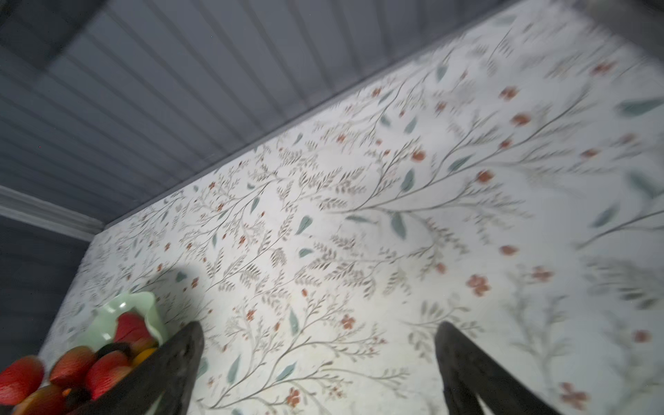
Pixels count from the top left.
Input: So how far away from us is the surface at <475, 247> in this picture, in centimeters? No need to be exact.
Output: About 22 centimeters
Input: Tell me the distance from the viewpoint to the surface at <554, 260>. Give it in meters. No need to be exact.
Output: About 0.19 meters
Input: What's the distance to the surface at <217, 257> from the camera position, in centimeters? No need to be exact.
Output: About 39 centimeters
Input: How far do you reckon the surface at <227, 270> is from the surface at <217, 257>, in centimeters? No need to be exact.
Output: About 4 centimeters
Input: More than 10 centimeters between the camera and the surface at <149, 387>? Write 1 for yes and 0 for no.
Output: 0
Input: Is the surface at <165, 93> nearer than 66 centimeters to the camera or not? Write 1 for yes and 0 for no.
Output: 1
